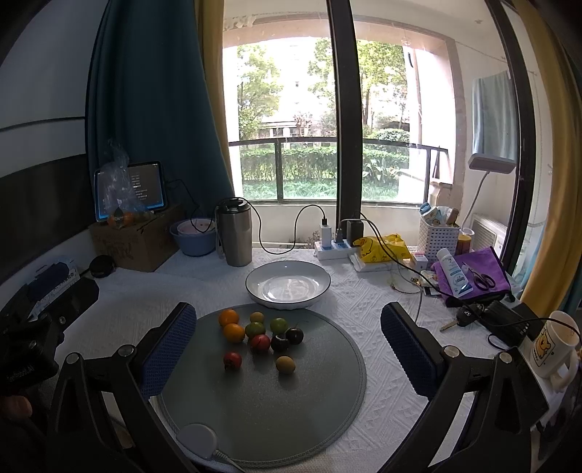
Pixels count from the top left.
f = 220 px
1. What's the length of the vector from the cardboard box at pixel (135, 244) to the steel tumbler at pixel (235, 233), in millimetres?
282
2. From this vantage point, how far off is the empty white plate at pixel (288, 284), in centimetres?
49.0
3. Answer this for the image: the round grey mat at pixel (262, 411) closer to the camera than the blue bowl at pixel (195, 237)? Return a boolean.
true
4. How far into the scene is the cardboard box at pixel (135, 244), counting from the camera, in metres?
0.499
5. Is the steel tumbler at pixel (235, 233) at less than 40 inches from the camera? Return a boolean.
true
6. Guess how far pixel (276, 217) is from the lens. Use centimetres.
213.4
